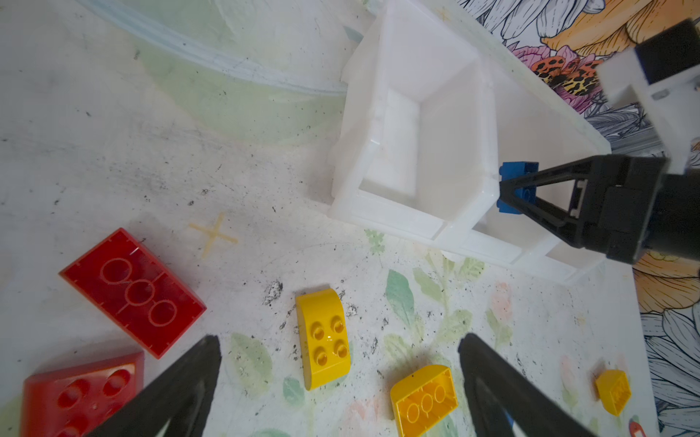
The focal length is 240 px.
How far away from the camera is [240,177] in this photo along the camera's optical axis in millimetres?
193

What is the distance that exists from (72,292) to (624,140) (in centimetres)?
102.5

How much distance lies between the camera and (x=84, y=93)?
0.520 ft

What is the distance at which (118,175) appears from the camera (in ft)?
0.521

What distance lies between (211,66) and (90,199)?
4.86 inches

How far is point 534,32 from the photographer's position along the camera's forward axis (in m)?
0.448

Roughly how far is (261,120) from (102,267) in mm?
140

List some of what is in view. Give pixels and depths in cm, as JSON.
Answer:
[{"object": "curved yellow brick", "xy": [323, 339], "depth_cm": 17.5}]

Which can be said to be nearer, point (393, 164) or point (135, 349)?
point (135, 349)

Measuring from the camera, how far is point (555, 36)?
0.448 metres

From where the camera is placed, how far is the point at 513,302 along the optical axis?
0.318 meters

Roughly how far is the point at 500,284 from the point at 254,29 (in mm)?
381

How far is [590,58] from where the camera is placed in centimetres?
47.2

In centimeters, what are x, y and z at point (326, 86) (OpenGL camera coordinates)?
(-1.5, 11.7, -24.7)

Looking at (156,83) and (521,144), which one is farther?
(521,144)

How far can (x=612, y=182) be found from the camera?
17.0 centimetres

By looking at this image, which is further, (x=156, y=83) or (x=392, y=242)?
(x=392, y=242)

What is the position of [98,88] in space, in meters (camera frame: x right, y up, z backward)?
(-0.161, 0.075, -0.163)
